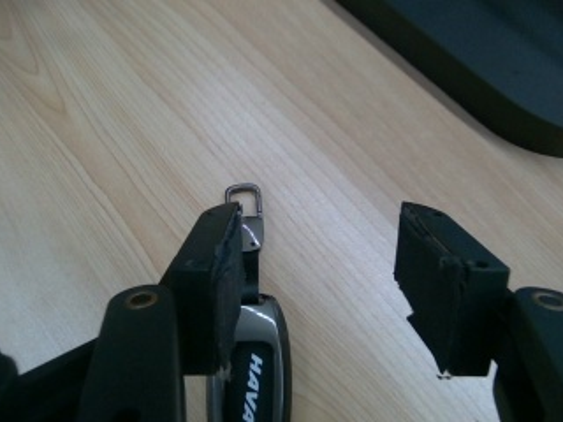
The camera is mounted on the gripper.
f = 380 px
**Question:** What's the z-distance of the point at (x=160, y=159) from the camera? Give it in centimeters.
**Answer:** 24.0 cm

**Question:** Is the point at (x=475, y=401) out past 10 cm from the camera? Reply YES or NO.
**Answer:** YES

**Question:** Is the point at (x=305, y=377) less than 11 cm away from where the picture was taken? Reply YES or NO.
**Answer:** NO

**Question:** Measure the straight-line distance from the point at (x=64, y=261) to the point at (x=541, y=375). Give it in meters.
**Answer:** 0.230 m

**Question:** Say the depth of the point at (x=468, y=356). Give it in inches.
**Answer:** 3.0 in

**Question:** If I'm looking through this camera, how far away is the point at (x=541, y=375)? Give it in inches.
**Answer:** 2.2 in

